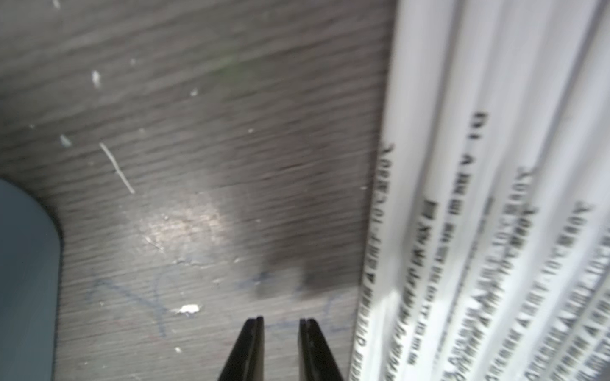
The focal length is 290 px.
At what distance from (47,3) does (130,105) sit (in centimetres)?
2.8

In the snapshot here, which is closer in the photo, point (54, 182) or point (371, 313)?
point (54, 182)

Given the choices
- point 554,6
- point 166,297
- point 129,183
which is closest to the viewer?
point 554,6

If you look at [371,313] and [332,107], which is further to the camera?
[371,313]

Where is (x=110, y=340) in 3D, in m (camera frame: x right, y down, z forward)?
(-0.080, 0.058, 0.118)

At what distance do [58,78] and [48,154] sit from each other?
23mm

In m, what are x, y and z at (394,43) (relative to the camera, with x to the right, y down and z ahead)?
(0.022, -0.035, 0.070)

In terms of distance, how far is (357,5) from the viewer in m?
0.07

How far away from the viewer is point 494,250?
0.10 metres

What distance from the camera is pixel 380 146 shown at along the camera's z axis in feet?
0.27

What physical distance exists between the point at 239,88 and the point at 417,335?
0.10m

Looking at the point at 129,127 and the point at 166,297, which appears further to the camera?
the point at 166,297

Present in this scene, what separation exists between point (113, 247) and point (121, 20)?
0.225 feet

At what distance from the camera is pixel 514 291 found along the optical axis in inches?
4.07

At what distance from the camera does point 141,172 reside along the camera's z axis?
0.277 ft

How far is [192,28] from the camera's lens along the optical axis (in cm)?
6.7

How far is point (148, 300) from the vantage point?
10.8cm

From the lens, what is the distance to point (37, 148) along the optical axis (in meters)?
0.08

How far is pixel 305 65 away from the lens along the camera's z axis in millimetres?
72

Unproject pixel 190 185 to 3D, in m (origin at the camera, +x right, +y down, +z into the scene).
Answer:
(-0.036, -0.002, 0.087)

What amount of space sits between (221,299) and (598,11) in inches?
5.20

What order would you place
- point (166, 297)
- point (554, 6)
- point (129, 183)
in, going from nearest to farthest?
point (554, 6) → point (129, 183) → point (166, 297)

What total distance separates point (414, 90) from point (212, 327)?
10.7 centimetres
